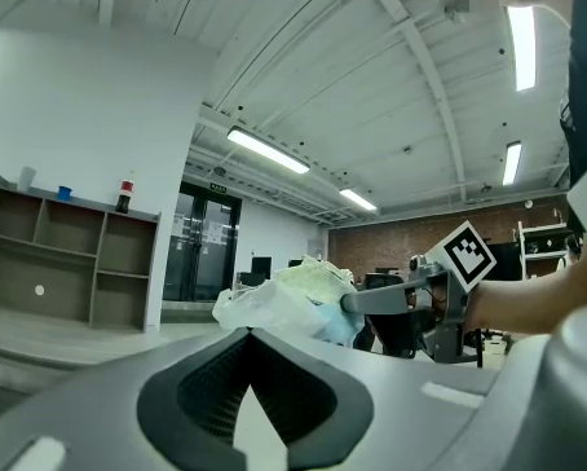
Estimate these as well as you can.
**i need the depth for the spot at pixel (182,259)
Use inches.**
131.2 inches

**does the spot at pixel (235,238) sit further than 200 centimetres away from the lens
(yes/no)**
yes

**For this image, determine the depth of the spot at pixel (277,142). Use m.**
2.723 metres

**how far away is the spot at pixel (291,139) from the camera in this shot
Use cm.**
265.3 centimetres

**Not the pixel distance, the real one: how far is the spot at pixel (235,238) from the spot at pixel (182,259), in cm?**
121.5 centimetres

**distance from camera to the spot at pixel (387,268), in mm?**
4515 millimetres

